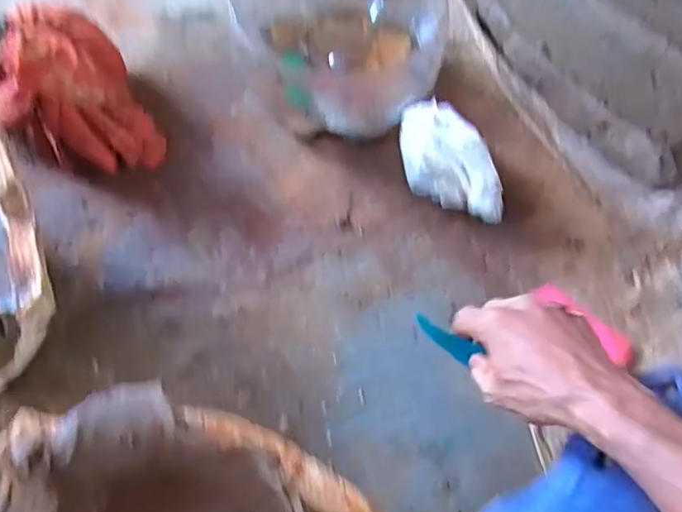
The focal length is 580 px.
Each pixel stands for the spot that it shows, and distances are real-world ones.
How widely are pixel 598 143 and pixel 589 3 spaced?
0.565ft

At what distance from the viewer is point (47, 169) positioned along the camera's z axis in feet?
2.17

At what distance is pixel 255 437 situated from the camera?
39.0 centimetres

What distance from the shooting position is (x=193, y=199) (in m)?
0.65

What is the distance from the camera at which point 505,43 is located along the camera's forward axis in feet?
2.51

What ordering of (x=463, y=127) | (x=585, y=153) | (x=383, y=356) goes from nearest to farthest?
(x=383, y=356) → (x=463, y=127) → (x=585, y=153)

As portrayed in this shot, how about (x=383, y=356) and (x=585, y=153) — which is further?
(x=585, y=153)

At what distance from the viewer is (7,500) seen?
0.39 m

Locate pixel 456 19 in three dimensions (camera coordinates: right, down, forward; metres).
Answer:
(0.158, -0.322, 0.793)

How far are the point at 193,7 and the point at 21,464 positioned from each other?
0.65m

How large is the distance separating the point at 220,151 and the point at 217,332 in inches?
8.84

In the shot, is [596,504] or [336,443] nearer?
[596,504]

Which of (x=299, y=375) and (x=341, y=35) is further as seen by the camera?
(x=341, y=35)

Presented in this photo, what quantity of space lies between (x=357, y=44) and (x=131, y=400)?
1.823 ft

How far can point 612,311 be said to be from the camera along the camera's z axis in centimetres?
61.0

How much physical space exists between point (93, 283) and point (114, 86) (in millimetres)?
209

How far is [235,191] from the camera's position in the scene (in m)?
0.66

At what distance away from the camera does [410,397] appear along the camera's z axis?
55.4 cm

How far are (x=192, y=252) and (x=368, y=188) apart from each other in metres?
0.21

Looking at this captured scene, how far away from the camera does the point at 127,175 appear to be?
65.3cm

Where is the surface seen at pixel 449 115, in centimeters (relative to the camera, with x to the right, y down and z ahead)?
(12.1, -15.7, 65.0)

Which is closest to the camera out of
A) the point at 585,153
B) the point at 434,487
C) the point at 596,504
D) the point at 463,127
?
the point at 596,504

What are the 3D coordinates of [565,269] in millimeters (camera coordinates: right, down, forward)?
(245, 15, 632)
